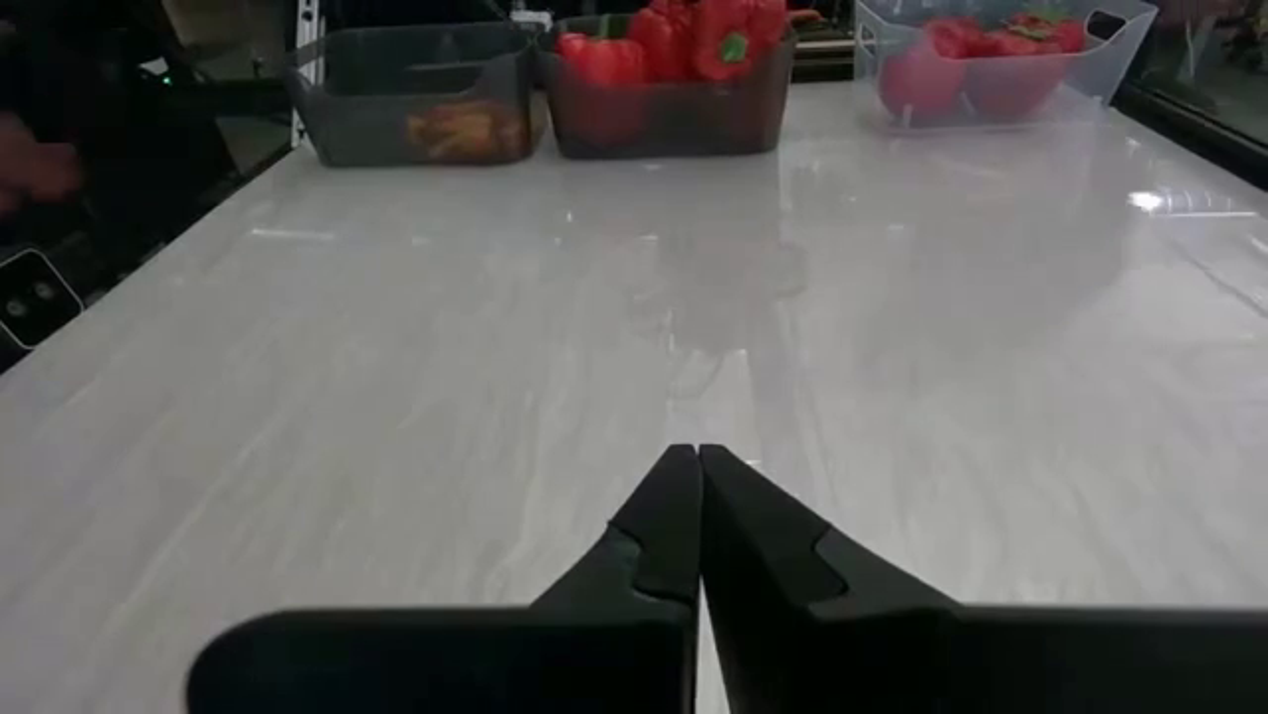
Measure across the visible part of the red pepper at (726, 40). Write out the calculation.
True span ~ 5.8 cm
Edge pixels: (696, 40), (779, 40)
Span in pixels = 779 - 696 = 83 px
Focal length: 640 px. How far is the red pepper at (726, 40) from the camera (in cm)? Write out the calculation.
Distance from the camera = focal length * true span / span in pixels = 640 * 5.8 / 83 = 44.7 cm
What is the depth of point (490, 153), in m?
0.51
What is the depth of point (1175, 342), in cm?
29.8
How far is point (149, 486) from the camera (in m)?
0.26
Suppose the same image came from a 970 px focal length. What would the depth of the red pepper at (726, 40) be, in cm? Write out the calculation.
Distance from the camera = focal length * true span / span in pixels = 970 * 5.8 / 83 = 67.8 cm
